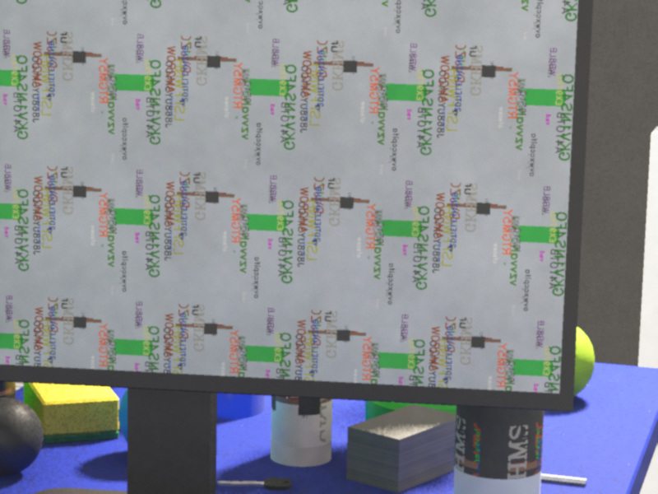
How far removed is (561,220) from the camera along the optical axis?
119.3 centimetres

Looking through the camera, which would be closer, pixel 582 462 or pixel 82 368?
pixel 82 368

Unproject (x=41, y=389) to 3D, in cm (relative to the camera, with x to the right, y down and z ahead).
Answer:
(-22.6, 11.2, 151.9)

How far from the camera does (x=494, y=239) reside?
1.200 m

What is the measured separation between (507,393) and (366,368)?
0.091m

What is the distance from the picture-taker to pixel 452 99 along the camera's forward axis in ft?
3.891

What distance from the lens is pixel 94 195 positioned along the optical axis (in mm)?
1223

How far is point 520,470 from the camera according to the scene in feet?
4.272

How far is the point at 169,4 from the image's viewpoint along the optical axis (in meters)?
1.195

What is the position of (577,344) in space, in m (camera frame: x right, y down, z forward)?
(0.209, 0.082, 1.618)

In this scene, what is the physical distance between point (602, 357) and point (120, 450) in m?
2.949

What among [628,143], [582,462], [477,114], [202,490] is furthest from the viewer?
[628,143]

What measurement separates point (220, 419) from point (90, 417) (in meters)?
0.118

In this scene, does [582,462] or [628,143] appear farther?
[628,143]

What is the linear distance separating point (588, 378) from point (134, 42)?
59.6cm

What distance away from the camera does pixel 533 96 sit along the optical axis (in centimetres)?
118.0

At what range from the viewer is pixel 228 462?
1.455 m
